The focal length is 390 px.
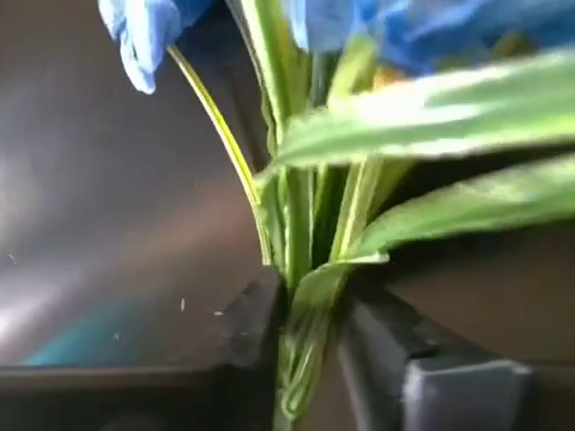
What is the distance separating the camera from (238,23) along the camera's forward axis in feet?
0.28

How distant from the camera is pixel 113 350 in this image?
6.35 inches

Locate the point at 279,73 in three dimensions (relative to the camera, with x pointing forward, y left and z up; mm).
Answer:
(84, 2, 31)

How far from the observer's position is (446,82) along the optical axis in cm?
7.2

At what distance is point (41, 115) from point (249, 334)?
102 mm

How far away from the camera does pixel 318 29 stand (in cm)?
7.9

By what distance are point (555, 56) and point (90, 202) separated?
12.9 cm

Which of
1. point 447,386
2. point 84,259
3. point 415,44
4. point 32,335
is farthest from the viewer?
point 32,335

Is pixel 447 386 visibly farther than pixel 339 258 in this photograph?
No

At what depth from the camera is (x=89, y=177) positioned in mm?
123

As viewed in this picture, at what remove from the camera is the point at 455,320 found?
10.5cm

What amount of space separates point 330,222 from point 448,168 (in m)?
0.03

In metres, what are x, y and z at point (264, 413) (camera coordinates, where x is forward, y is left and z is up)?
(0.067, 0.004, -0.034)

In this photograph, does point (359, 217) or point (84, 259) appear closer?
point (359, 217)

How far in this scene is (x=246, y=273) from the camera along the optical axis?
119 millimetres

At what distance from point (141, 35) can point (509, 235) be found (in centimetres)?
9.4

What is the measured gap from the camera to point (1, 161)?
0.13 m

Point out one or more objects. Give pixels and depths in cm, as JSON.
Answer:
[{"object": "blue flower", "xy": [391, 29], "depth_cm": 7.4}]
